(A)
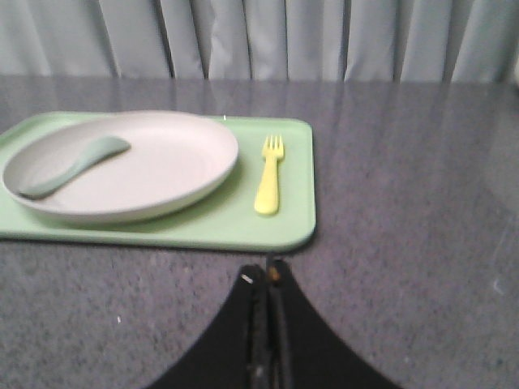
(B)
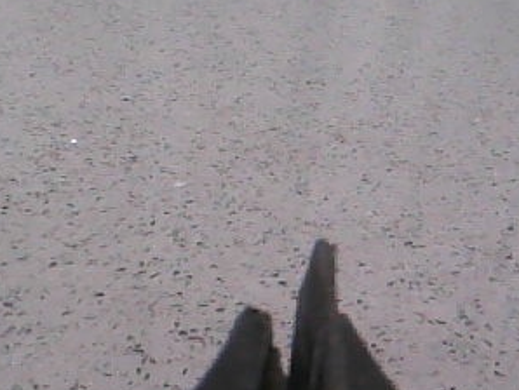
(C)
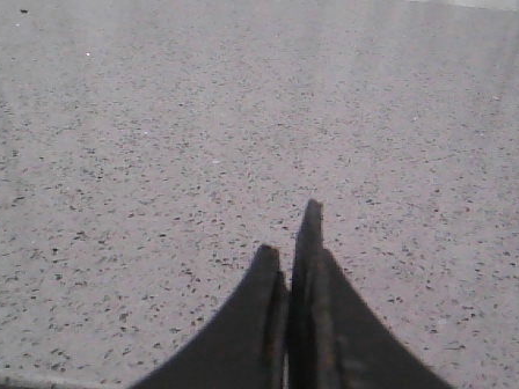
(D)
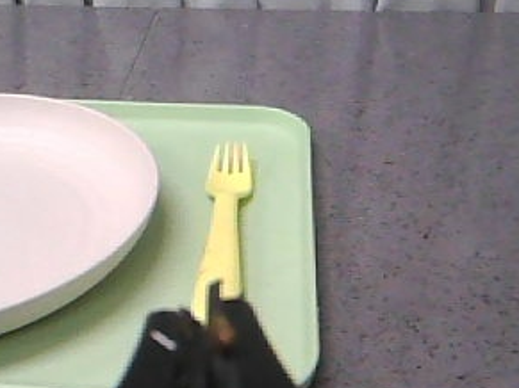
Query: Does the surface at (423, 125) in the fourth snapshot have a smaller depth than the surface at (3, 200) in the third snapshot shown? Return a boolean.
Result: False
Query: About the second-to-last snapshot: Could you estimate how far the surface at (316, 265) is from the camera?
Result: 10.7 cm.
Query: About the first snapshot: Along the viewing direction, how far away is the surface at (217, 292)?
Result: 28.3 cm.
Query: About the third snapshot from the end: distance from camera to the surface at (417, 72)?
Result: 43.1 cm.
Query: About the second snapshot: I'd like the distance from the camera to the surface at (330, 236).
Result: 28.5 cm.
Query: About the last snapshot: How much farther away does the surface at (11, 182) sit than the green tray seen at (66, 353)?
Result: 11.4 cm.
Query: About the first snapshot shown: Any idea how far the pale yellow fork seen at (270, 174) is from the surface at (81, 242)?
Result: 18.6 cm.
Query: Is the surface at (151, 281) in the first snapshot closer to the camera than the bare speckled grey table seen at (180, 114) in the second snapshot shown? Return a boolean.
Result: True
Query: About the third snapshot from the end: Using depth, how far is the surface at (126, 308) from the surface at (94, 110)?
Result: 13.9 cm.
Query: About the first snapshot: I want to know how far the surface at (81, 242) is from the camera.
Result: 33.5 cm.
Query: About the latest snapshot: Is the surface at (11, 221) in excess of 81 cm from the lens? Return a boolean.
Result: False
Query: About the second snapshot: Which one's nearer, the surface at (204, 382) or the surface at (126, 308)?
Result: The surface at (204, 382).
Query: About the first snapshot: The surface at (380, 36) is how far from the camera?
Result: 69.4 cm.
